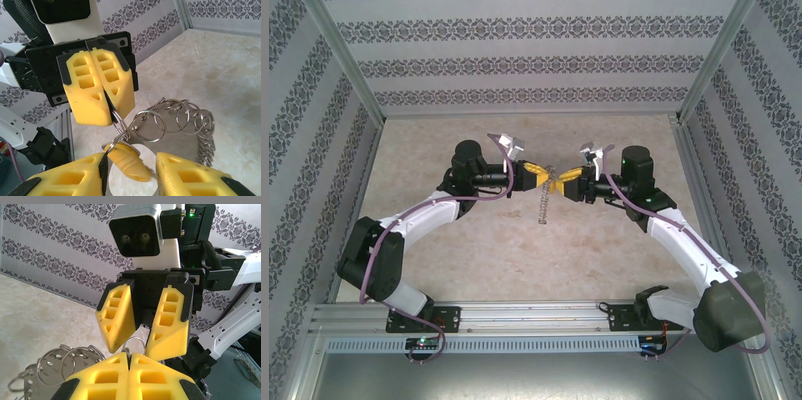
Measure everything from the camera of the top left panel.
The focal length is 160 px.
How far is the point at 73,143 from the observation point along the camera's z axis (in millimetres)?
579

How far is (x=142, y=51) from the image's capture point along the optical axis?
2.629 ft

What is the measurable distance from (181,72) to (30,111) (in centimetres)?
67.8

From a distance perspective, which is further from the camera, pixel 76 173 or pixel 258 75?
pixel 258 75

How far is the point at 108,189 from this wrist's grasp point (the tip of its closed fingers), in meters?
0.346

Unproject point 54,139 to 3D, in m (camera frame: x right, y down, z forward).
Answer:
(-0.238, 0.124, 0.497)

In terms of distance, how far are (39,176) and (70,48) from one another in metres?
0.114

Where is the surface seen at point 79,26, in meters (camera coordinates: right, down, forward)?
(-0.048, -0.069, 0.150)

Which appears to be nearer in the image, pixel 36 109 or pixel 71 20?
pixel 71 20

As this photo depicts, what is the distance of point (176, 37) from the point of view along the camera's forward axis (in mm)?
833

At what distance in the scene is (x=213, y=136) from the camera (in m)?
0.354

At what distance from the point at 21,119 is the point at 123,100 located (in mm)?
429

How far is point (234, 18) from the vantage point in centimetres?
57.5

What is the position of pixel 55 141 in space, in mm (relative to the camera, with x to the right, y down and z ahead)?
(-250, 138, 526)

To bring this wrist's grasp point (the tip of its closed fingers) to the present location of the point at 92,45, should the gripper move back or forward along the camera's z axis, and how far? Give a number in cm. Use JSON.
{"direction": "forward", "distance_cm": 4.6}

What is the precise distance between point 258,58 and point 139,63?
452 mm

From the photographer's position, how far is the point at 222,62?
0.503m

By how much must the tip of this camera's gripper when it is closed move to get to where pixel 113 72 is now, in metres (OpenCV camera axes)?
(-0.014, -0.056, 0.026)

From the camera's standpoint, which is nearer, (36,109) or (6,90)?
(6,90)

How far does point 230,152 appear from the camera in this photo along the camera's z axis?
0.316 metres

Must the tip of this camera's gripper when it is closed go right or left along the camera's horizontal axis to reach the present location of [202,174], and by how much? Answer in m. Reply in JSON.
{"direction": "right", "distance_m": 0.030}

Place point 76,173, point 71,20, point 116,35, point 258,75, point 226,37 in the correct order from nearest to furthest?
1. point 76,173
2. point 71,20
3. point 116,35
4. point 258,75
5. point 226,37

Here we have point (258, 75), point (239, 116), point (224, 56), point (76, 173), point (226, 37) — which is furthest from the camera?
point (226, 37)

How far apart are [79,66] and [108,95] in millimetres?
36

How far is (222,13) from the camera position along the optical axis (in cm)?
60.9

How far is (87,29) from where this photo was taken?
0.155 metres

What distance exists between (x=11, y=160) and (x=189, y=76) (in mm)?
767
